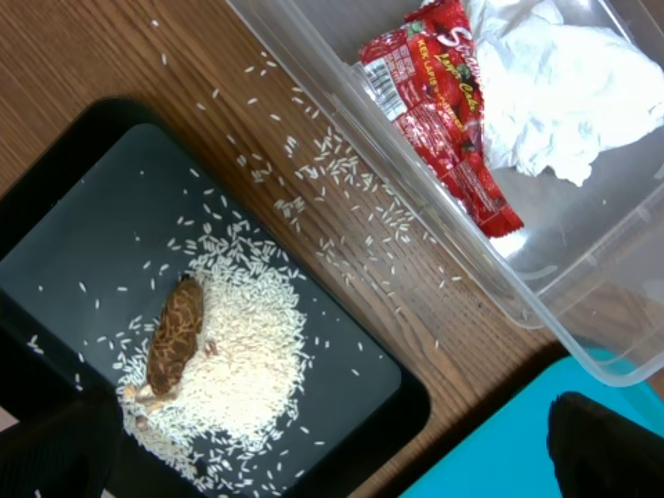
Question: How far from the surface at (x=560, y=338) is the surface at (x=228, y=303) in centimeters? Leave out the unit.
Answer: 19.6

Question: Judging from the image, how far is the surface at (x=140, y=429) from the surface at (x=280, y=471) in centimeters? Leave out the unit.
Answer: 10.2

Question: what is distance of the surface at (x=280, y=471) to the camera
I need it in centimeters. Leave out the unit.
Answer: 32.2

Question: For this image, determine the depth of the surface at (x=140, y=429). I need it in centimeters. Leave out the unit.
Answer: 31.0

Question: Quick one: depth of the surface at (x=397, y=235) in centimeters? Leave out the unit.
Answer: 30.2

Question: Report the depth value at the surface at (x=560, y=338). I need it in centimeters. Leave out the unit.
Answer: 20.8

